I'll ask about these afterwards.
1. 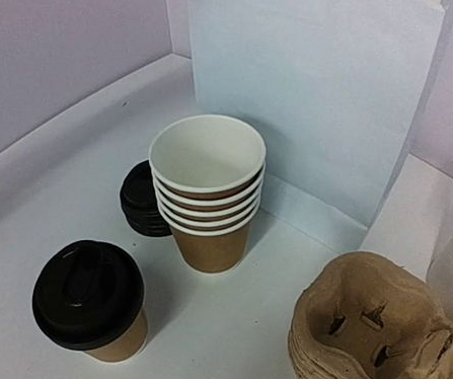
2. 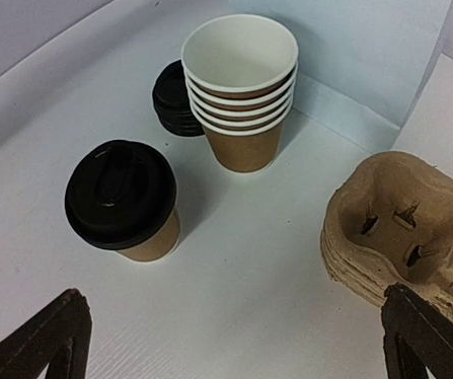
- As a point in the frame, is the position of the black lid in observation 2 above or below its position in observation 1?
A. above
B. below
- A
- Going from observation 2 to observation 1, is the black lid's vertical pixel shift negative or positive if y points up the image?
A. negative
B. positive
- A
